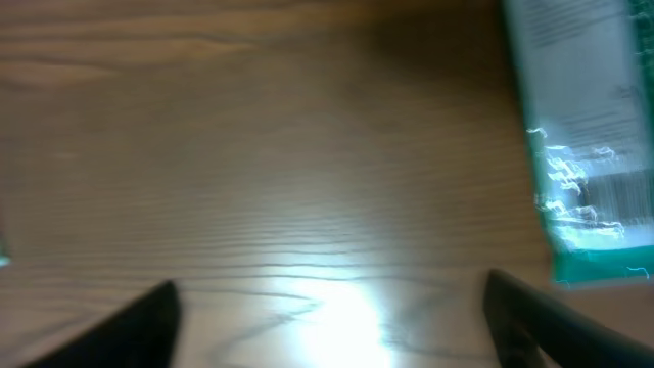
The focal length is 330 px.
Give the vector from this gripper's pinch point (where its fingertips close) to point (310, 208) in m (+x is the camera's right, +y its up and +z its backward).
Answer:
(-0.009, 0.017, -0.133)

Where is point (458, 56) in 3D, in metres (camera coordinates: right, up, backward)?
(0.082, 0.077, -0.202)

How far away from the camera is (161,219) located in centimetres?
24.5

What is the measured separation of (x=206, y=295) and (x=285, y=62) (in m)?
0.18

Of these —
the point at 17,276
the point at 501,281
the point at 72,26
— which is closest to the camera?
the point at 501,281

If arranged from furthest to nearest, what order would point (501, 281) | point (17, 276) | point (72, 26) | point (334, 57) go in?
point (17, 276) > point (72, 26) > point (334, 57) > point (501, 281)

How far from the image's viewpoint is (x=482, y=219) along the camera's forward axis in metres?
0.21

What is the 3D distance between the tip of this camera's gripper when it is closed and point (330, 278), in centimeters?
14.3

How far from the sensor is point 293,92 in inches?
8.59

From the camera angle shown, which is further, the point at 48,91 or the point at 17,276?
the point at 17,276

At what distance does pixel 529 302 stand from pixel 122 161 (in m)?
0.26

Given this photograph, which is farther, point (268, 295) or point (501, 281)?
point (268, 295)

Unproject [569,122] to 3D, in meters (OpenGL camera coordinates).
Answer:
(0.139, 0.034, -0.185)

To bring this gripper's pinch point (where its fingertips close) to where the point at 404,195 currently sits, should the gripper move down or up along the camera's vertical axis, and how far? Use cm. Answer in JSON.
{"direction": "up", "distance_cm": 2.6}

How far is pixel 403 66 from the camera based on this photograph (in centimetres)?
20.7

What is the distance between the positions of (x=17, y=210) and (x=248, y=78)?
0.22m

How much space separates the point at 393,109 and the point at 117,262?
236 millimetres

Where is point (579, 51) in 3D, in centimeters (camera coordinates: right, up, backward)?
(13.8, 7.1, -17.7)

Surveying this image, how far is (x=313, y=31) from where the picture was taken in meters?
0.21

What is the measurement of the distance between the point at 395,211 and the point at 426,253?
0.115 feet

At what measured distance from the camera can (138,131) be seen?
237 millimetres

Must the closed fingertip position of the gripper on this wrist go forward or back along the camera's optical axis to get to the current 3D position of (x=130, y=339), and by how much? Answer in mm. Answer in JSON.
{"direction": "back", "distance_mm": 24}

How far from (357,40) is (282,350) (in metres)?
0.22

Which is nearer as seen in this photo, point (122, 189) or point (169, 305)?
point (169, 305)

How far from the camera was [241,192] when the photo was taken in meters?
0.23

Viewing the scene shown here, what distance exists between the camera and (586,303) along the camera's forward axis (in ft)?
0.70

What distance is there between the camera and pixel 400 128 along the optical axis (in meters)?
0.21
